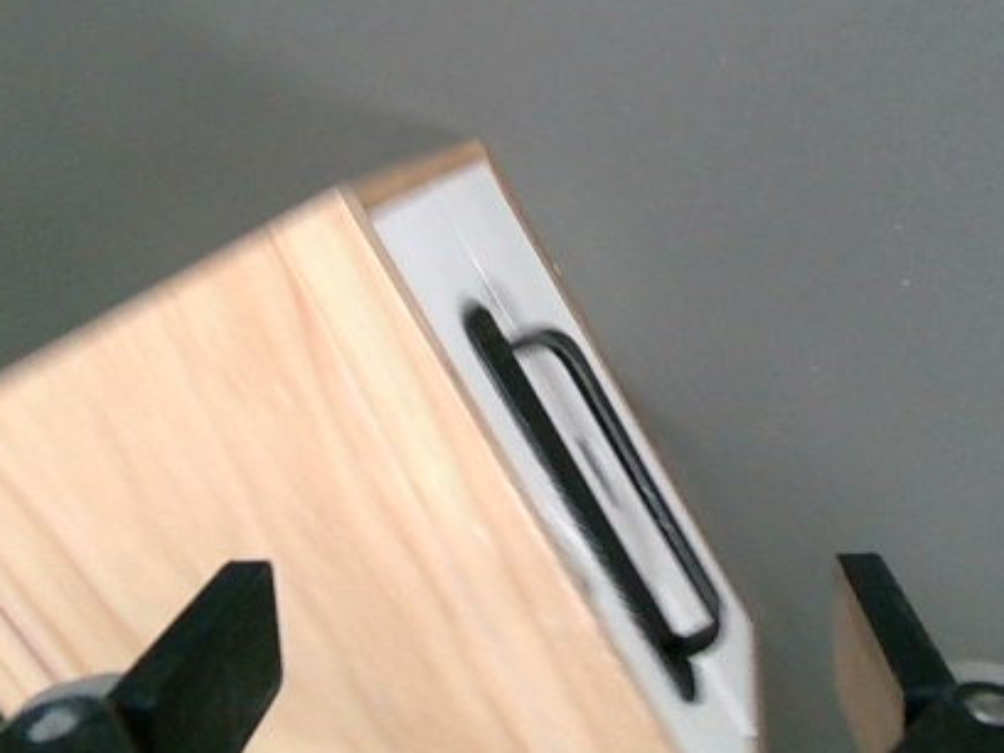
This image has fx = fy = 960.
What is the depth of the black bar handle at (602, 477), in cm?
42.1
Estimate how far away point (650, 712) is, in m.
0.368
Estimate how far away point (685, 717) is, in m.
0.400
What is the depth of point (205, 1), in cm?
54.0
